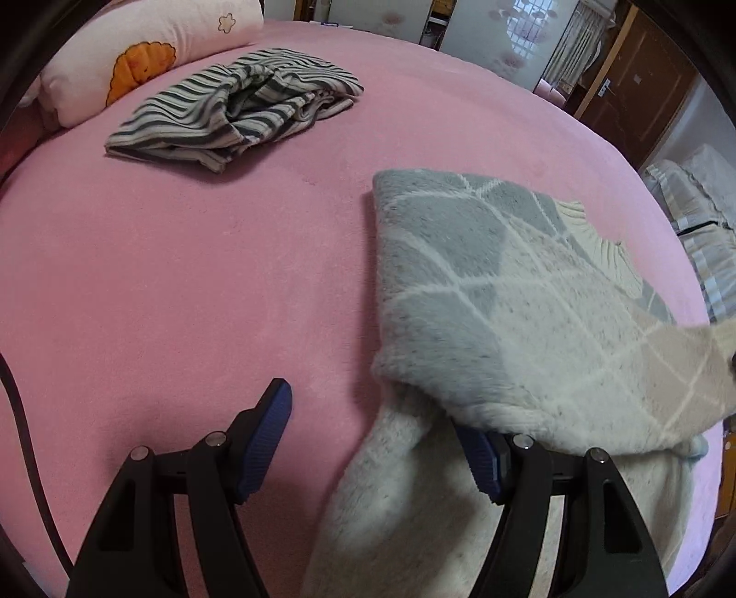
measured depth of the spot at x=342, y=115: 0.250 metres.
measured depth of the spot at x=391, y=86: 0.338 metres.
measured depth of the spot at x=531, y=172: 0.272 metres.
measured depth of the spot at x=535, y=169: 0.281 metres.
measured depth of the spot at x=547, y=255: 0.160 metres.
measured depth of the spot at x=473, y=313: 0.119 metres.
